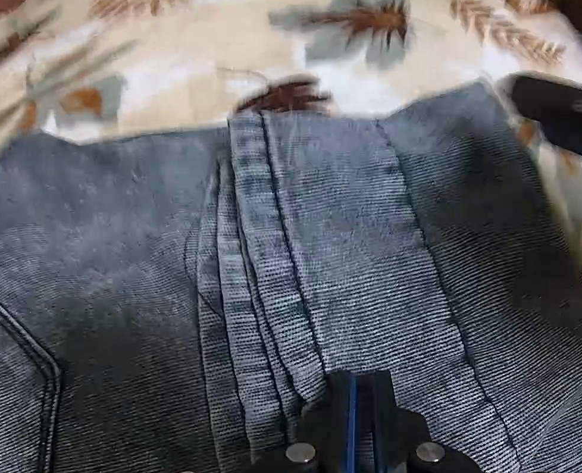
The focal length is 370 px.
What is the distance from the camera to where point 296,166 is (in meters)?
0.138

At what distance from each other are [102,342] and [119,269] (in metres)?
0.028

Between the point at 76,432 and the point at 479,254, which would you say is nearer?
the point at 76,432

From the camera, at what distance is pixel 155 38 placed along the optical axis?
0.243 m

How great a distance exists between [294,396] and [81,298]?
85 millimetres

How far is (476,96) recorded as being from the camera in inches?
6.23

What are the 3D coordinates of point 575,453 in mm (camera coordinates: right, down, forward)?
(105, 80, 88)

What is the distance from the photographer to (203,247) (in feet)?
0.430

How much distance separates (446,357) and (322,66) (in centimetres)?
19.5

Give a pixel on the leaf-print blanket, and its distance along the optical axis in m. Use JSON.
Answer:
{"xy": [134, 35], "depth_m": 0.248}

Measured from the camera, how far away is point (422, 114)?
160 millimetres

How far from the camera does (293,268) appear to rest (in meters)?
0.122

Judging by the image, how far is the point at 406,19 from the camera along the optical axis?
0.274 meters

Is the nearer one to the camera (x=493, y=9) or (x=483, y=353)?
(x=483, y=353)

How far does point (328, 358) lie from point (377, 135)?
0.098m

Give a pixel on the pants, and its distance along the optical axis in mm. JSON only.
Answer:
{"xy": [134, 309], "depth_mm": 120}

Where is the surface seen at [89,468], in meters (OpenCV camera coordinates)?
(-0.072, 0.072, 0.091)

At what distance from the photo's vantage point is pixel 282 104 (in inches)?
7.94

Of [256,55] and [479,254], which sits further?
[256,55]
